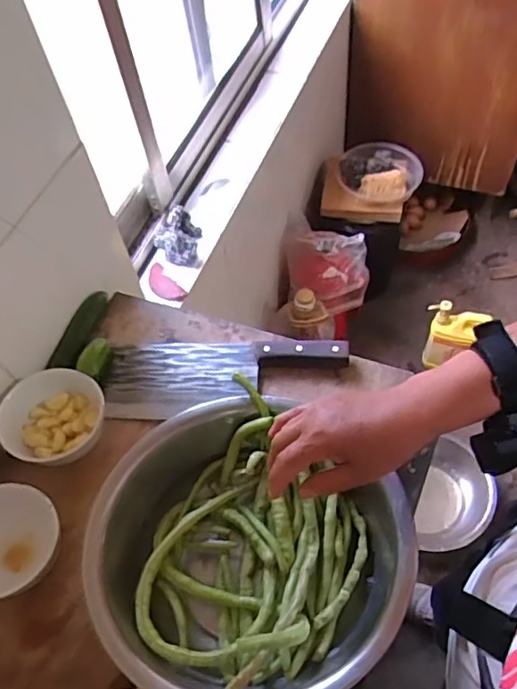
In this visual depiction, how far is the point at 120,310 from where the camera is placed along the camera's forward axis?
0.745 m

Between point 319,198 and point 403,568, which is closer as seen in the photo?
point 403,568

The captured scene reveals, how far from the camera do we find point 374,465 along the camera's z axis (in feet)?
1.329

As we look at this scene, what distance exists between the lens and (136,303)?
75.3 centimetres

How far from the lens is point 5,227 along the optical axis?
0.589 m

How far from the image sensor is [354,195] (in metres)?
1.437

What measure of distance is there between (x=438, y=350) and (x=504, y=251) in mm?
466

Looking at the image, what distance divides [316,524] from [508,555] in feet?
0.582

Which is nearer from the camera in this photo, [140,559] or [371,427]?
[371,427]

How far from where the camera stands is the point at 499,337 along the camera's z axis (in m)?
0.407

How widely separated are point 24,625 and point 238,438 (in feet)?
0.880

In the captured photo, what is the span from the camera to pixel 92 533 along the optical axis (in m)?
0.473

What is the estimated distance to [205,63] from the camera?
119.6cm

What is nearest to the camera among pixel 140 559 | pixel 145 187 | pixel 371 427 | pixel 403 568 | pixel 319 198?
pixel 371 427

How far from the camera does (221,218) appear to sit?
114.2 cm

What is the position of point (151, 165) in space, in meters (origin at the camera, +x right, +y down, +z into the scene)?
(-0.179, -0.294, 1.042)

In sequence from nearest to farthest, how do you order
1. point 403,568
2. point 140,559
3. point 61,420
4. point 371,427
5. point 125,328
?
1. point 371,427
2. point 403,568
3. point 140,559
4. point 61,420
5. point 125,328

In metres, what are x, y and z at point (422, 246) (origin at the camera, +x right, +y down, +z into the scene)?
(0.486, -0.274, 1.712)

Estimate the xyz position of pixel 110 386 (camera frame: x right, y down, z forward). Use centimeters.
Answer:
(-17.2, 5.4, 67.1)

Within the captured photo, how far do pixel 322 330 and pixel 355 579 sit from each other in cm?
89.2

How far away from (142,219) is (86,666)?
784 mm

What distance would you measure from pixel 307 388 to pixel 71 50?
64.0 cm

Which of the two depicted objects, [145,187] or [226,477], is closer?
[226,477]
